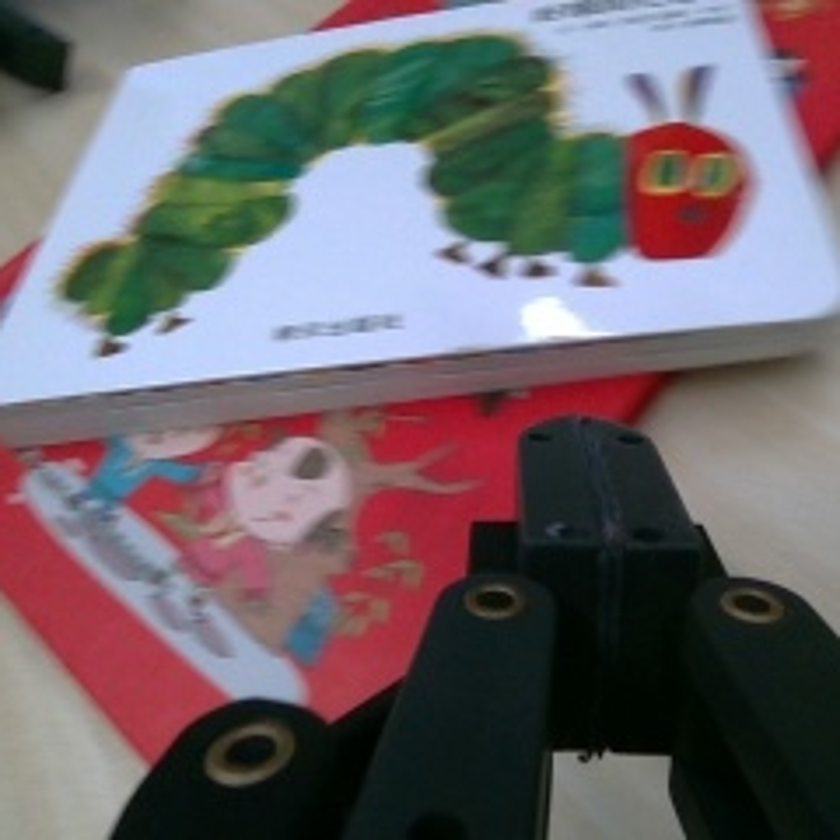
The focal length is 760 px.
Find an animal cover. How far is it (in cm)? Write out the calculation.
Position in the image: (474, 201)
Edge pixels: (36, 253), (807, 159)
Size in the image = sqrt((807 - 36)^2 + (253 - 159)^2) = 777 px
Physical size ≈ 17.8 cm
Depth = focal length * physical size / size in the image = 760 * 17.8 / 777 = 17.4 cm
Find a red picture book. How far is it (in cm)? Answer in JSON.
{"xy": [222, 561], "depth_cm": 14.2}
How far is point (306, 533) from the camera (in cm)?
14.2
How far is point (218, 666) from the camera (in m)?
0.130
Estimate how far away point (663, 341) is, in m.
0.140
